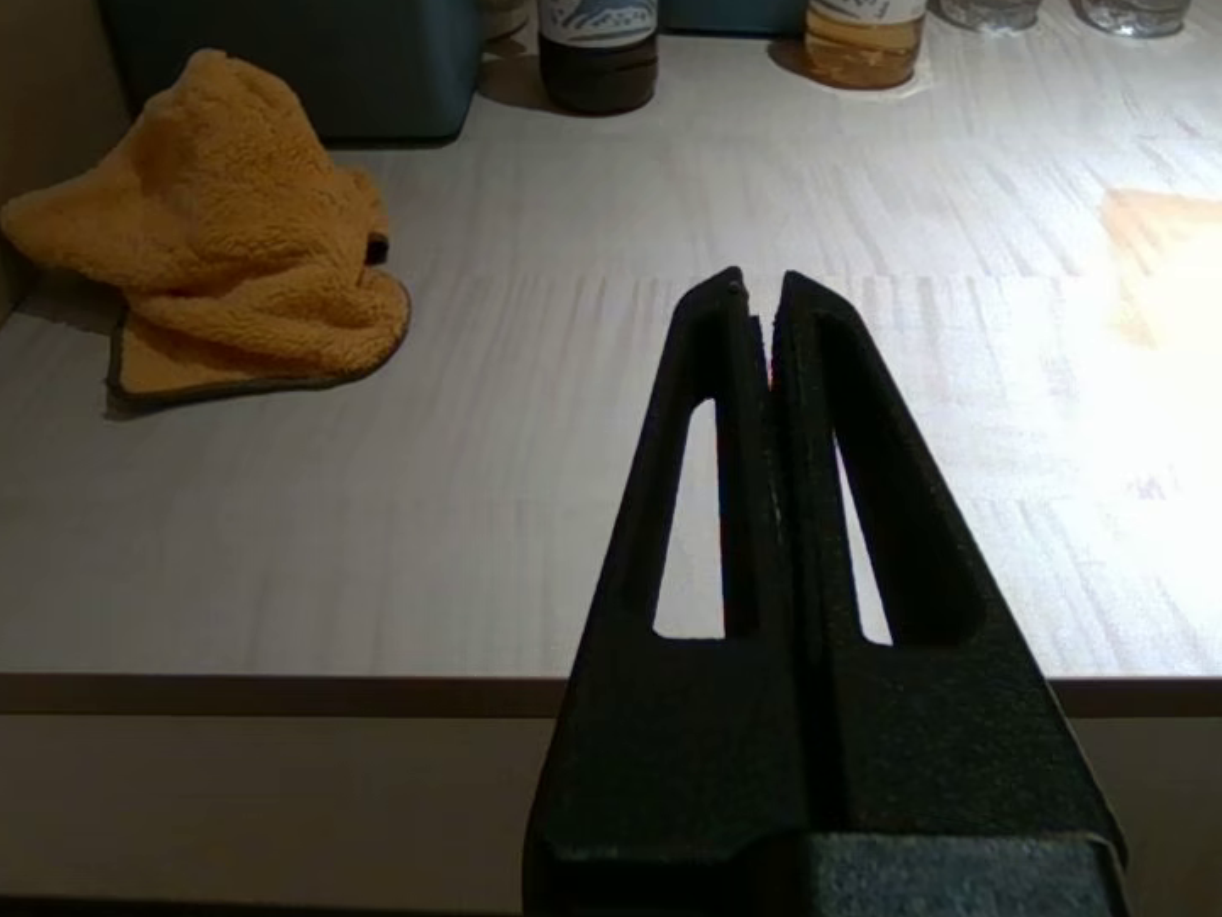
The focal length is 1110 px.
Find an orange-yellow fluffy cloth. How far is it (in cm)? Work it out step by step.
Position in the image: (219, 221)
Edges: (114, 347), (339, 168)
Span in pixels = sqrt((339 - 114)**2 + (347 - 168)**2) = 288 px
Actual span ~ 11.4 cm
Depth = focal length * actual span / span in pixels = 1110 * 11.4 / 288 = 43.9 cm
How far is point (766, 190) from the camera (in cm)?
52.8
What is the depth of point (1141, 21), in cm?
66.8
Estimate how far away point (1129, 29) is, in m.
0.672
